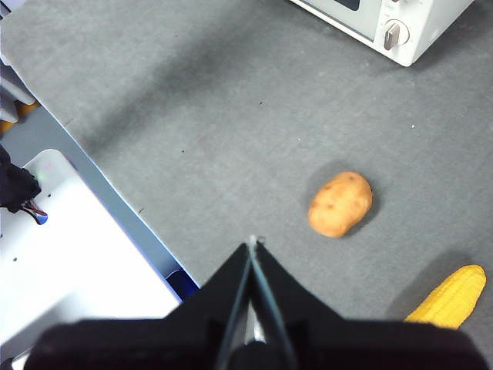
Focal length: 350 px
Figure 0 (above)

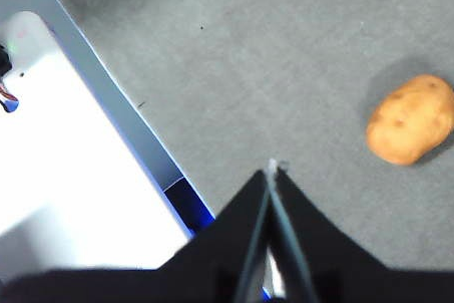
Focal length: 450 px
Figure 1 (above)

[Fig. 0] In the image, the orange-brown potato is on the right.
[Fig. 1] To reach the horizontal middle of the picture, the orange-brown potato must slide left.
